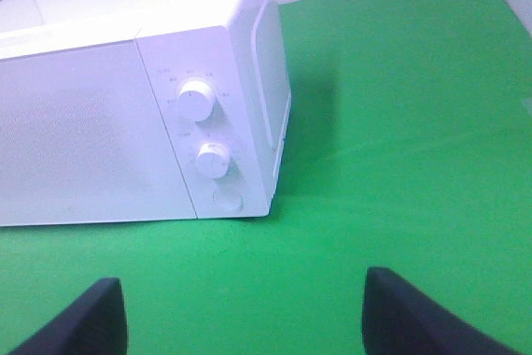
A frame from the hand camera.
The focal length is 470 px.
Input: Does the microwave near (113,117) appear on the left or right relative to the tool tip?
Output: left
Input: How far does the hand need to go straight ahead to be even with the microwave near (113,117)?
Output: roughly 39.4 cm
